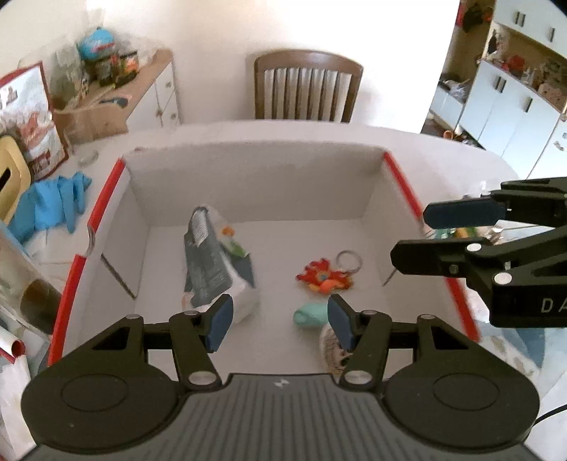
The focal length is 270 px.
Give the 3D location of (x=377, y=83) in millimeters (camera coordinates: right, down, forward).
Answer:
(456, -715, 1034)

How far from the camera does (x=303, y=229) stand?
1.022ft

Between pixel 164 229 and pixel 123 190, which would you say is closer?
pixel 123 190

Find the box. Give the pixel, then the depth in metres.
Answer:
(255, 184), 0.273 metres

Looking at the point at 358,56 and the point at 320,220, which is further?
the point at 358,56

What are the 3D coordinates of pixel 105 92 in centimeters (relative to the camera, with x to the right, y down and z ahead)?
(-49.1, -40.4, 54.3)

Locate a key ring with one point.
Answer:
[349, 259]

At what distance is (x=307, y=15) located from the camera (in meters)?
0.762

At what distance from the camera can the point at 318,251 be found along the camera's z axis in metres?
0.293

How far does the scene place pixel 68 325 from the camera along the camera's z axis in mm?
121

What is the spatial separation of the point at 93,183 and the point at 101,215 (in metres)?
0.244

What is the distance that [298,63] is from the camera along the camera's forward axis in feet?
2.823

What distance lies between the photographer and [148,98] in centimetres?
58.7

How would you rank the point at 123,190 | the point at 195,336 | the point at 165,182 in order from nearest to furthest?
the point at 195,336
the point at 123,190
the point at 165,182

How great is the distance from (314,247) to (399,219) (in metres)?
0.102

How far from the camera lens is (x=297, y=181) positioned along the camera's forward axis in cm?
27.3

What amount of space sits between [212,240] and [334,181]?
0.472 feet

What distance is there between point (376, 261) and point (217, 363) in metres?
0.198

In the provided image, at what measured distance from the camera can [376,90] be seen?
106.5 centimetres
